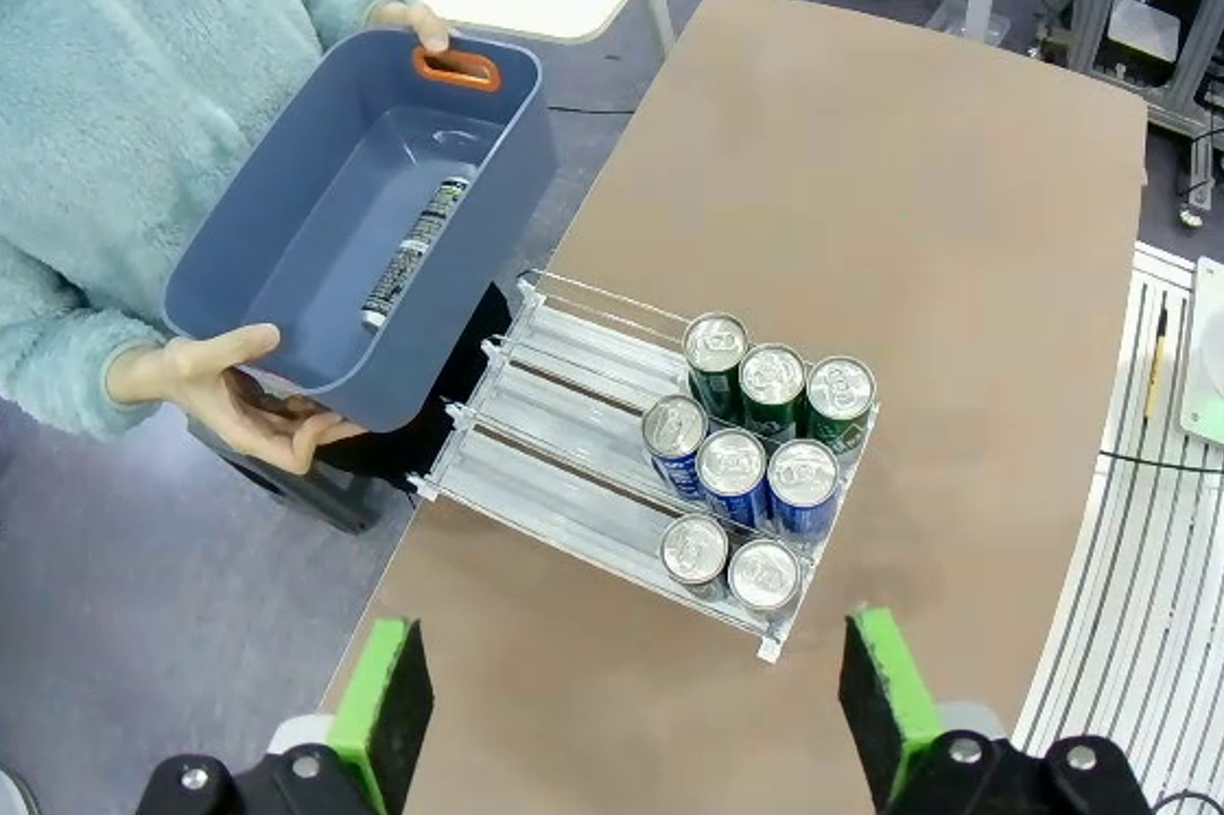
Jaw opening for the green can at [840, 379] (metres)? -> 0.052 metres
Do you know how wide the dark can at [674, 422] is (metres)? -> 0.039 metres
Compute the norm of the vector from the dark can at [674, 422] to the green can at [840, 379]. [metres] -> 0.130 metres
